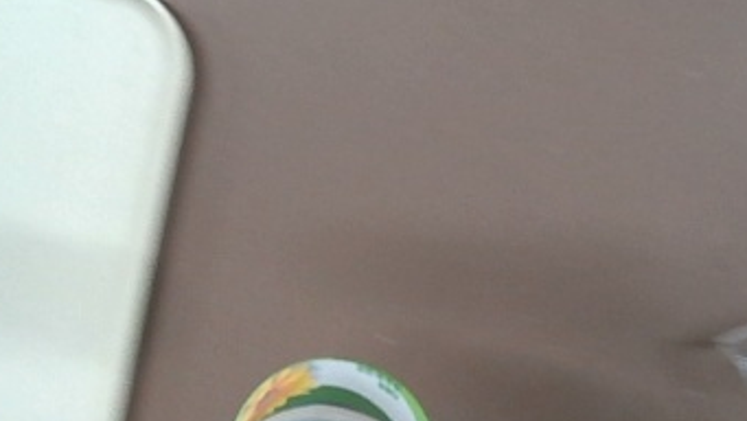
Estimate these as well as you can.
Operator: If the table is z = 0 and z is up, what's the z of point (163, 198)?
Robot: Approx. 0.0 cm
